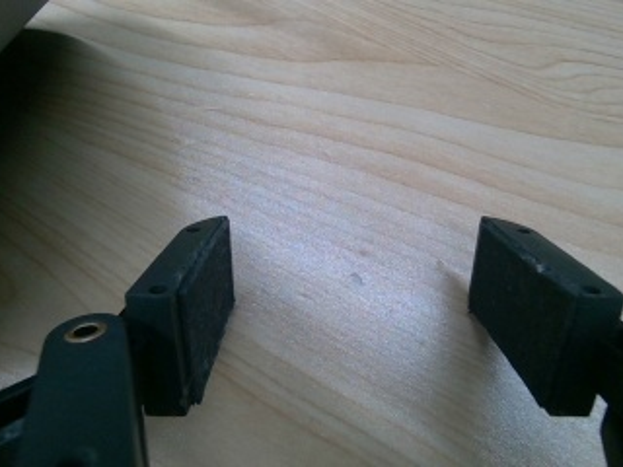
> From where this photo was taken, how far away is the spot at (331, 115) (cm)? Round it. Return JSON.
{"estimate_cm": 14}
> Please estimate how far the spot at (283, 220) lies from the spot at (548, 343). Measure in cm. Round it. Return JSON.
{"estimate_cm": 7}
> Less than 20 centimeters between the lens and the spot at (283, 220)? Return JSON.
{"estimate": true}
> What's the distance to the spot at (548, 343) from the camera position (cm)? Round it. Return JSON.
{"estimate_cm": 7}
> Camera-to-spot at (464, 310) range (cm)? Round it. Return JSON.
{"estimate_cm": 11}
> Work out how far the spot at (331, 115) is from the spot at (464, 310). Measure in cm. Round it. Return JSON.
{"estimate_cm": 7}
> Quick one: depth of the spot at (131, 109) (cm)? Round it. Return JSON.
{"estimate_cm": 14}
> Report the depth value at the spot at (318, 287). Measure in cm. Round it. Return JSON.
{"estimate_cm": 11}
